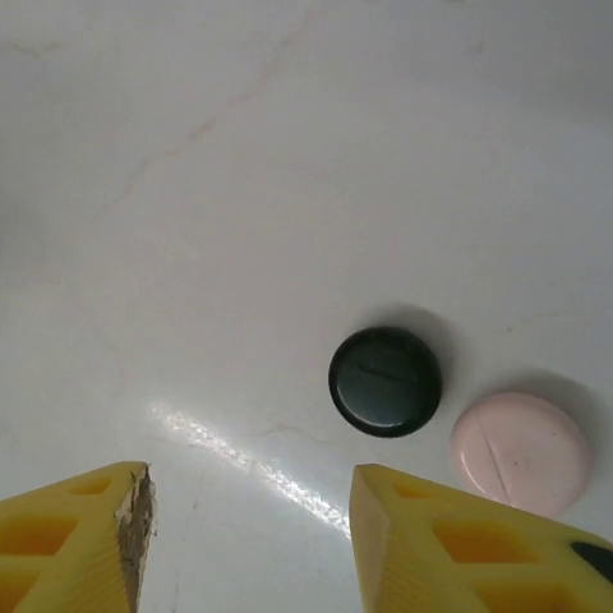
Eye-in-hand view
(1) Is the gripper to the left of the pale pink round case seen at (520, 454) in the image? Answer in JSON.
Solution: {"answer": true}
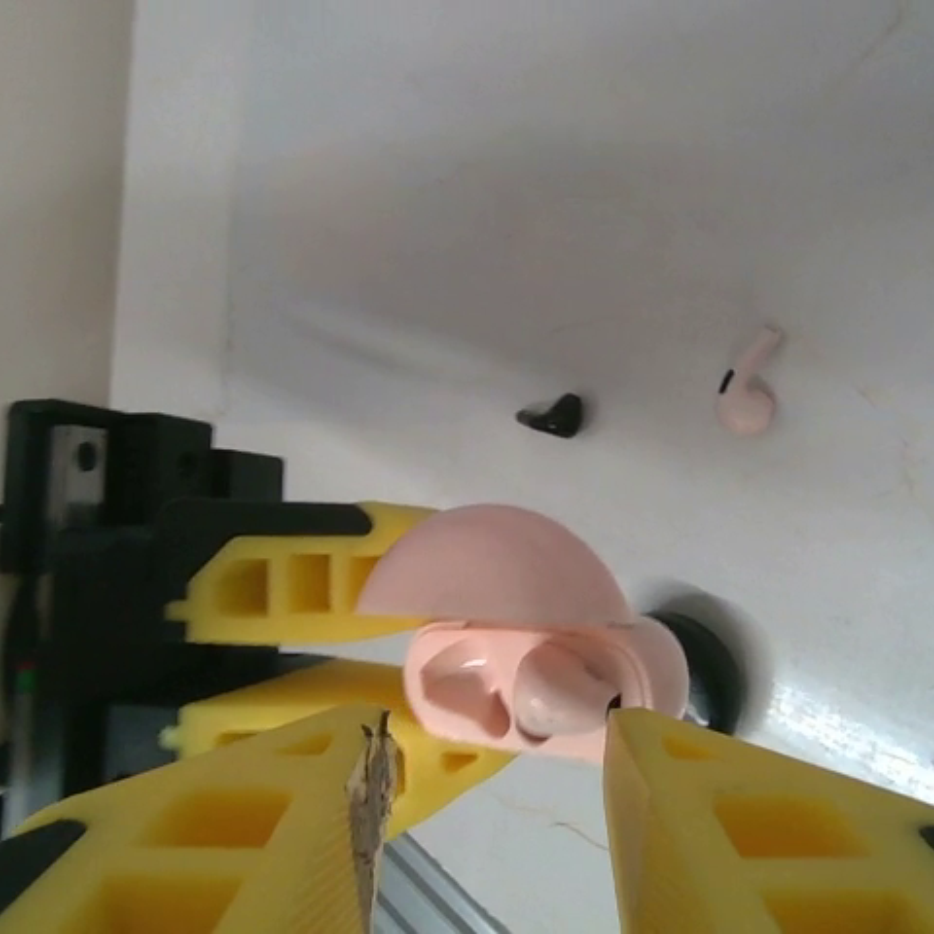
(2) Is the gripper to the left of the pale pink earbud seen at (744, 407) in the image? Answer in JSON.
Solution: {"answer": true}
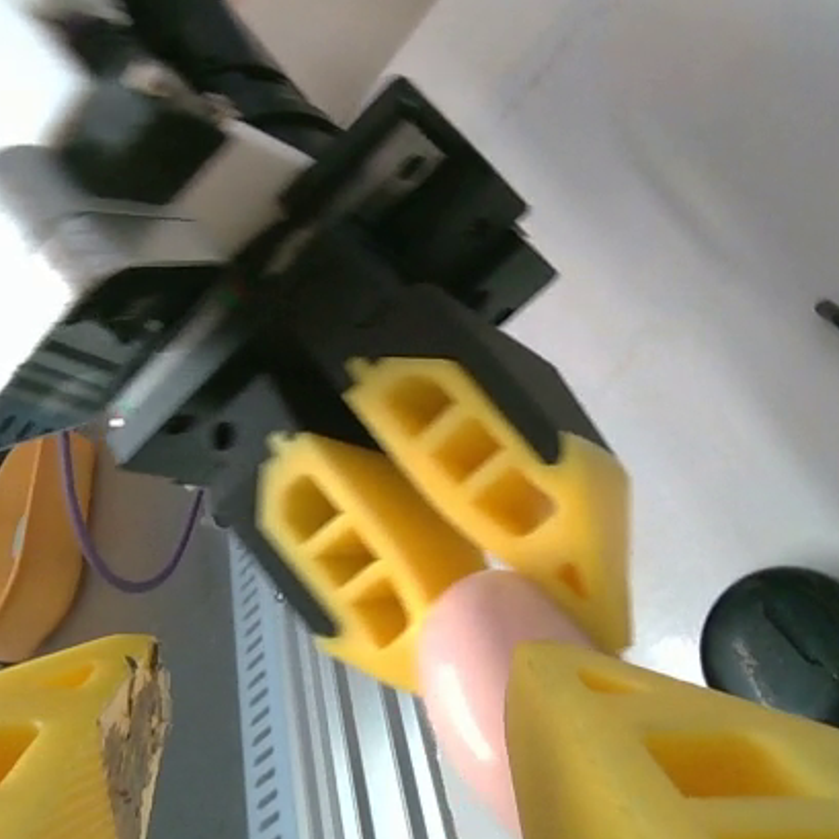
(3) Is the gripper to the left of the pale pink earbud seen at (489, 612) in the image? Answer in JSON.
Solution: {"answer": true}
